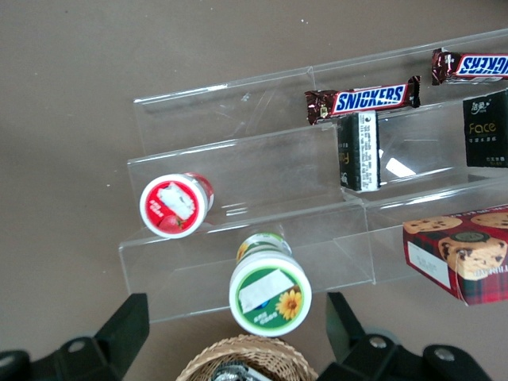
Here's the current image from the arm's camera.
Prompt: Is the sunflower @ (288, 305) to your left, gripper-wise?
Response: no

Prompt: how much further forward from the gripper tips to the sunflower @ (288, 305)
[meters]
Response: 0.043

